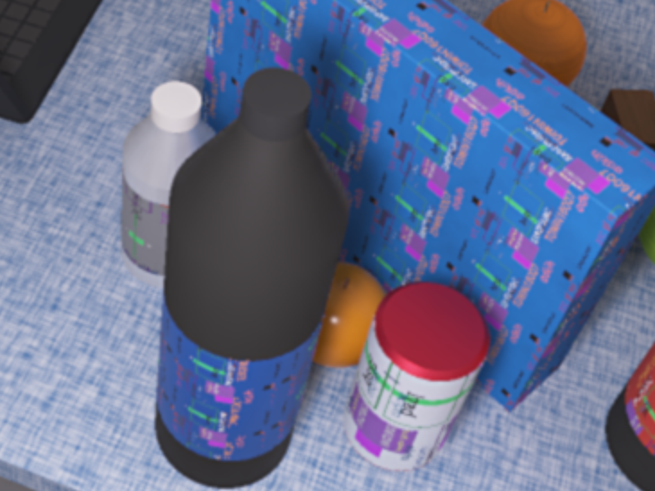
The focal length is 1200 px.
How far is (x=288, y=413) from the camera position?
693 mm

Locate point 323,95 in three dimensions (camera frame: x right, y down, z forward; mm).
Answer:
(-2, -95, 762)

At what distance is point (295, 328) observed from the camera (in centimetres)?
60.7

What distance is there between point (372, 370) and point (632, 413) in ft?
0.575

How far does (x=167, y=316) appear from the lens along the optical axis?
2.073 ft

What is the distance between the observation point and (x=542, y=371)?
0.791m

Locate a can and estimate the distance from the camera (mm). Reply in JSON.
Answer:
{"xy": [415, 375], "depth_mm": 672}

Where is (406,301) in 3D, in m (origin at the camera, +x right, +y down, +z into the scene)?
(0.045, 0.032, 0.695)

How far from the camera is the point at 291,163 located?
0.535m

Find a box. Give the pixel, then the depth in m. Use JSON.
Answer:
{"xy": [431, 133], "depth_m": 0.705}

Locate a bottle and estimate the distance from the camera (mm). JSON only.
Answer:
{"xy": [246, 285], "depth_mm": 563}

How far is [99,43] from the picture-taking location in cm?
94.8

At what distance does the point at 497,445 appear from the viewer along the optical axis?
0.790 meters

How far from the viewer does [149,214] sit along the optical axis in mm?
757

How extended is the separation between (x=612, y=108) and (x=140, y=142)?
38.6 centimetres
